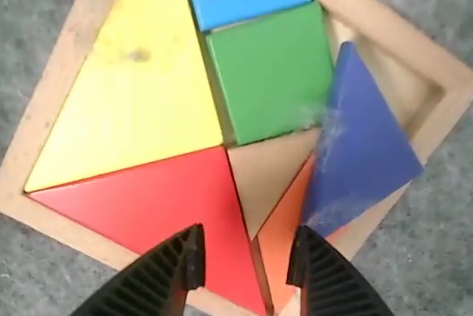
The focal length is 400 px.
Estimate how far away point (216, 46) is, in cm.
12.1
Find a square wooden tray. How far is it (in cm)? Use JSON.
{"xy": [44, 95], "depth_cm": 12.4}
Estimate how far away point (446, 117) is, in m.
0.131
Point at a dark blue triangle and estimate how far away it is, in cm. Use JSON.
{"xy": [358, 152], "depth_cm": 12.6}
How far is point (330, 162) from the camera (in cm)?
12.7
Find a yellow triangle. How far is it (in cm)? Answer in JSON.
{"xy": [141, 95], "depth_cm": 12.4}
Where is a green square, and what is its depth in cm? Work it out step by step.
Location: (269, 72)
Edge pixels: (262, 18), (295, 129)
Size in pixels = sqrt((295 - 262)^2 + (129 - 18)^2) = 116 px
Physical size ≈ 3.5 cm
Depth = focal length * physical size / size in pixels = 400 * 3.5 / 116 = 12.1 cm
